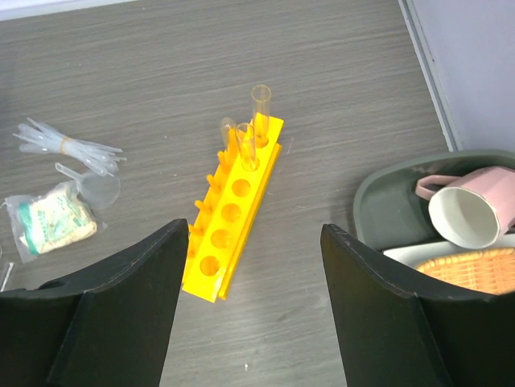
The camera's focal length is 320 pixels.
Pushing a blind up over this picture from the bottom, which disappears first: the smaller tube at (245, 137) or the pink cup at (472, 210)? the pink cup
Does nudging the smaller tube at (245, 137) on its right side, as the camera sees it, move it closer or farther, relative to the pink cup at (472, 210)? farther
Which arrow key, left or right, moves a cursor on this image from the smaller tube at (245, 137) toward the pink cup at (472, 210)? right
